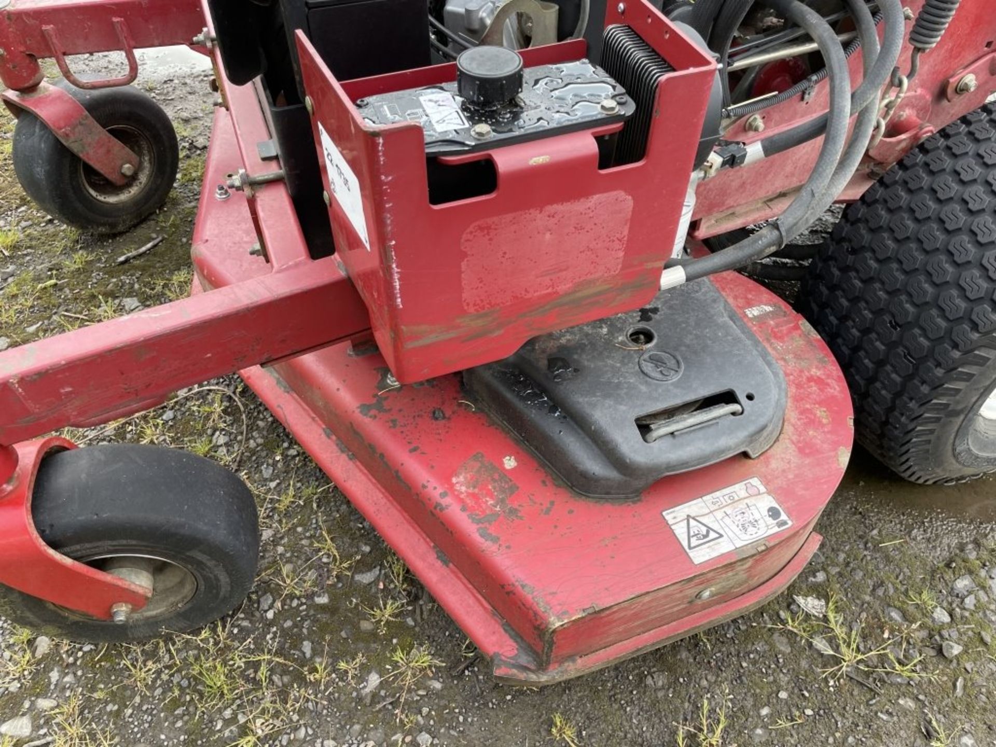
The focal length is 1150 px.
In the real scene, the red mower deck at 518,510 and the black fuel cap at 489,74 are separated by 47 centimetres, point to point.
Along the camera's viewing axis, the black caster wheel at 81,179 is 180 centimetres out.
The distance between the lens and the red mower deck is 122 centimetres.
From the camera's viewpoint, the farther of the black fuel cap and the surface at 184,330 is the surface at 184,330.
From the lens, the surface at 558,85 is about 101 centimetres away.
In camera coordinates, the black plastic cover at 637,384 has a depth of 123 centimetres.
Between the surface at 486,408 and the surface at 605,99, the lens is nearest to the surface at 605,99.
